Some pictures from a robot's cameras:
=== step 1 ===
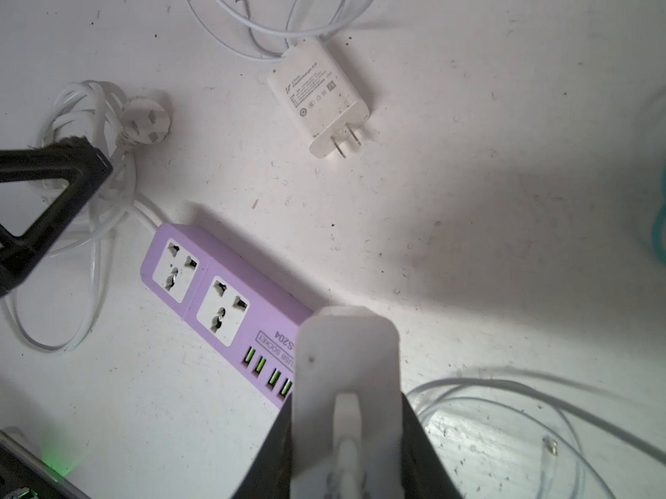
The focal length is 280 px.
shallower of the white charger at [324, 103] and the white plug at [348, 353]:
The white plug
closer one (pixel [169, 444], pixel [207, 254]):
Pixel [207, 254]
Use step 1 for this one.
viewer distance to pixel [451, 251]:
0.172 metres
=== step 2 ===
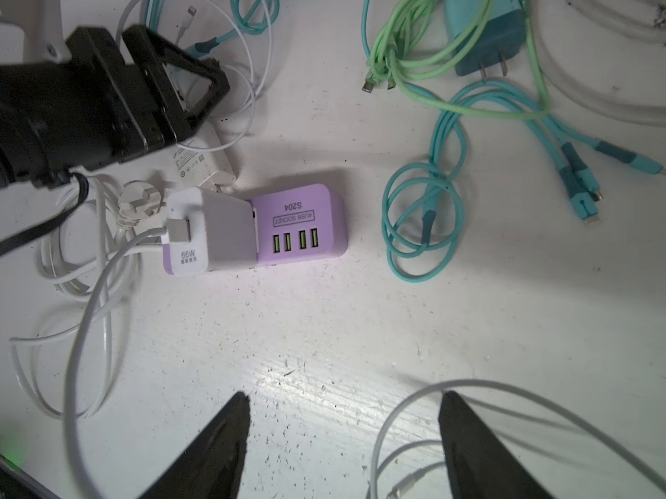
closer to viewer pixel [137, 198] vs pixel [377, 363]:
Pixel [377, 363]
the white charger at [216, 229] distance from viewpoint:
0.180 metres
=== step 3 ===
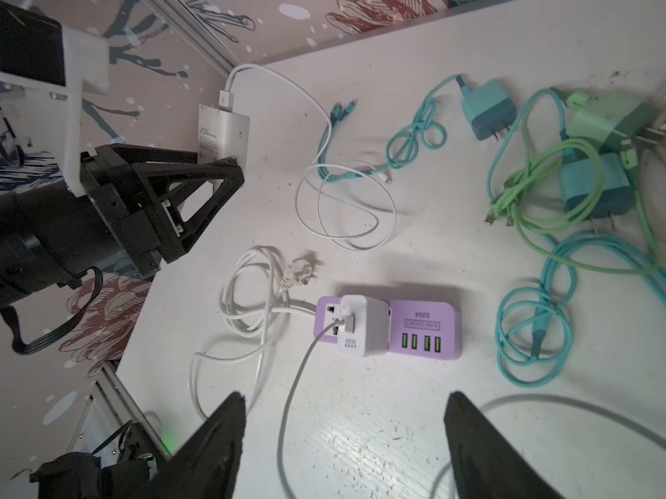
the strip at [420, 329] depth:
0.265 metres
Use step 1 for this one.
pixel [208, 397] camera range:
0.235 metres
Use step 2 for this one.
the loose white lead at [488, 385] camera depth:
0.184 metres
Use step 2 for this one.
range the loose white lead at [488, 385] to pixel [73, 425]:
0.424 metres
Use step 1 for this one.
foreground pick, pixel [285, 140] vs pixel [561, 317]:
Pixel [561, 317]
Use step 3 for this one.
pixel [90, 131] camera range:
0.576 metres
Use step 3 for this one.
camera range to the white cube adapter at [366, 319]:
0.246 metres
